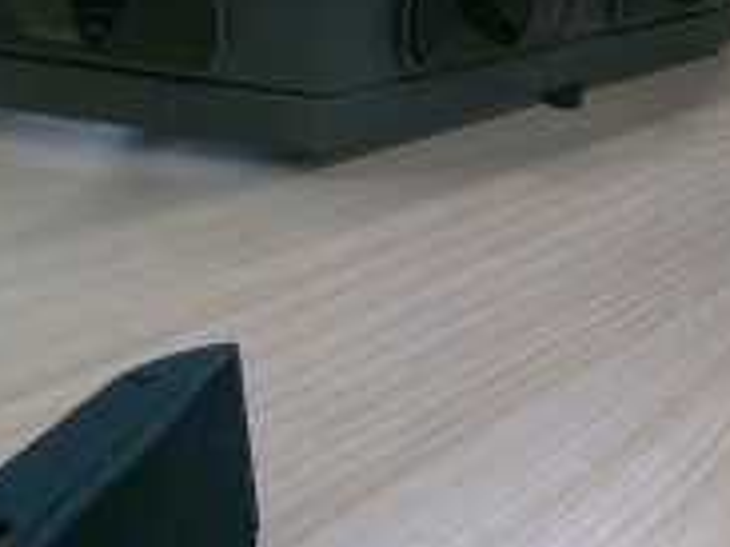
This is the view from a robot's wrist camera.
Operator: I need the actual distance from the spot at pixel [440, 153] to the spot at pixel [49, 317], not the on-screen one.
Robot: 13.3cm
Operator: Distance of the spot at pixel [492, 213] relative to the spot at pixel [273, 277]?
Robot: 7.1cm
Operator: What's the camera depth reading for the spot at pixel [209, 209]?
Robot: 25.7cm
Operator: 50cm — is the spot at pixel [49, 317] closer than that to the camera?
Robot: yes
